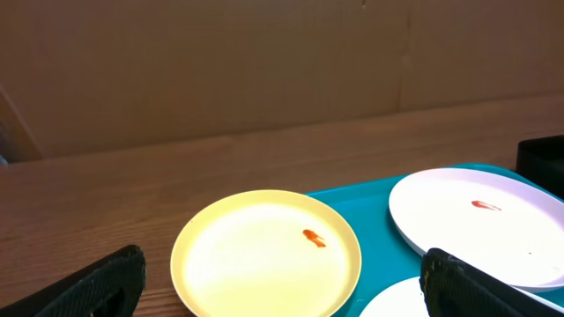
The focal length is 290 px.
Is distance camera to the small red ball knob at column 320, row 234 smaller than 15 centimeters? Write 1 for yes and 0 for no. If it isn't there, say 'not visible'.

not visible

